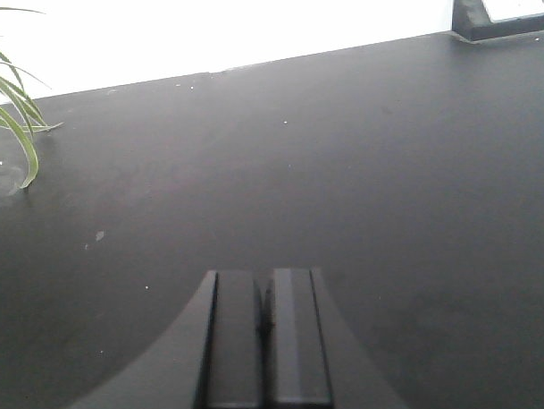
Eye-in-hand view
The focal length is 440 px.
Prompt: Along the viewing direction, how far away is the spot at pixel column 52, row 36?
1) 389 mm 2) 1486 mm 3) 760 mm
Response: 3

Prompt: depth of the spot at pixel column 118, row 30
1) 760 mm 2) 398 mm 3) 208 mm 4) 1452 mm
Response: 1

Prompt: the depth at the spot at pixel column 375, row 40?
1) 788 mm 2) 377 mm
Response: 1

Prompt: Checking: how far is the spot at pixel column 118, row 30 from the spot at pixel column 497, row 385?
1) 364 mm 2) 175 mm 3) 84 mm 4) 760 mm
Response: 4

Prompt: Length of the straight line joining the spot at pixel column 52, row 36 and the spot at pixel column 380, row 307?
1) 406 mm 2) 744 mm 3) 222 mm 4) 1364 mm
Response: 2

